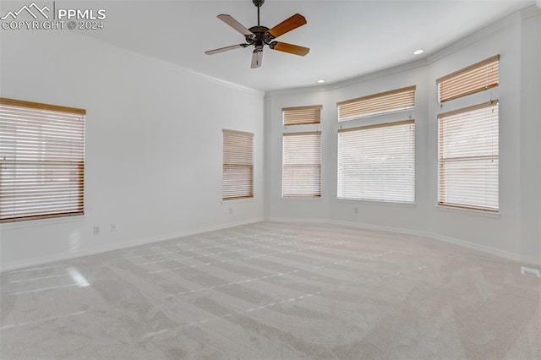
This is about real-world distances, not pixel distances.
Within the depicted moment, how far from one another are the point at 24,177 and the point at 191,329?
10.1ft

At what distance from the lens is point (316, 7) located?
324 centimetres

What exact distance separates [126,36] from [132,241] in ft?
10.1

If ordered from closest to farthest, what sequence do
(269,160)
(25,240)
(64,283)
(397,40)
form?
(64,283) → (25,240) → (397,40) → (269,160)

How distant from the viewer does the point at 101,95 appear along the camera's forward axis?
4.02 meters

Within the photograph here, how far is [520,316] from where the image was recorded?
2.20 meters

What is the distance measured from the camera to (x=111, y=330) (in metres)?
2.00

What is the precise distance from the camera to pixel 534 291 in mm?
2656

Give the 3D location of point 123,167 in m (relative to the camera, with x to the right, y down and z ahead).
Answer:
(-2.32, -0.19, 4.26)

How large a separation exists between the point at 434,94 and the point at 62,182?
6059 mm

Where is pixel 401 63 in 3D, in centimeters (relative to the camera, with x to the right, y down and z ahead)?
(247, -218, 505)

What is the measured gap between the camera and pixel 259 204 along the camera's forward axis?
21.8 feet

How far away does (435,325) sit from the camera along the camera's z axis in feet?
6.73

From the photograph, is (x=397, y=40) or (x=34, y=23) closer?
(x=34, y=23)

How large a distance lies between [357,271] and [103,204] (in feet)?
12.2

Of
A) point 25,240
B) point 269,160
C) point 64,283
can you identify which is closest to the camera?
point 64,283

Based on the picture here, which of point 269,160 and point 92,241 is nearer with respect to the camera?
point 92,241

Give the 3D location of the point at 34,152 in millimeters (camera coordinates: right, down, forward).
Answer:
(-3044, -354, 3469)

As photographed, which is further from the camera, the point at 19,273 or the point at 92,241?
the point at 92,241

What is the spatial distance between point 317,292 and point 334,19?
3.33 m

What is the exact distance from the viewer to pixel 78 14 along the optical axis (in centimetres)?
335

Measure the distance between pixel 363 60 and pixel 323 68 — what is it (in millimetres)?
742

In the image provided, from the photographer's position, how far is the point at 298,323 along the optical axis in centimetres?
210
